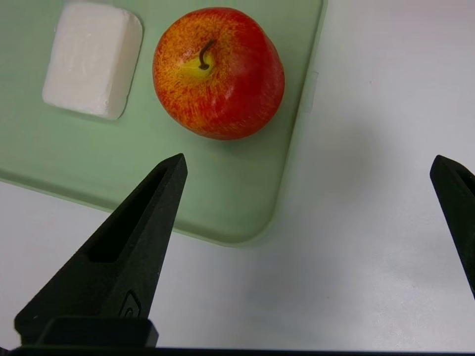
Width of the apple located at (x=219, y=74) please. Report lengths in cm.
7.4 cm
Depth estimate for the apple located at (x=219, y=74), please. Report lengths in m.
0.177 m
